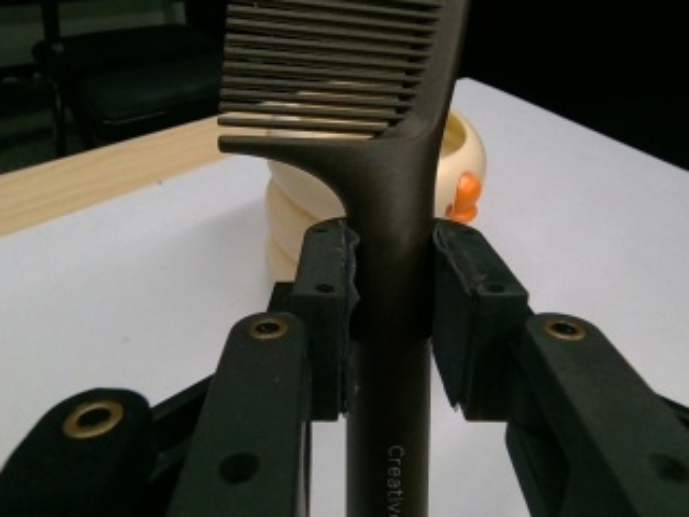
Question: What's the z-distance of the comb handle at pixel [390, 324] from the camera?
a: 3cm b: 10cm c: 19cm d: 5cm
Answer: b: 10cm

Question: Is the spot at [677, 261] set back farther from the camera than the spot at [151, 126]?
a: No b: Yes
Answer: a: No

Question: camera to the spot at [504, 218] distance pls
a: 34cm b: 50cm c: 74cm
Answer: a: 34cm

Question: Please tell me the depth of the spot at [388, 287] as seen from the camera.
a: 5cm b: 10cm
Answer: b: 10cm

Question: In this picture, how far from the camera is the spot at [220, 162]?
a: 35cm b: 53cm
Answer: a: 35cm

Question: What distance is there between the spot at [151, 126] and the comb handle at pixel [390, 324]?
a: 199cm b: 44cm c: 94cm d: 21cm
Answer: c: 94cm

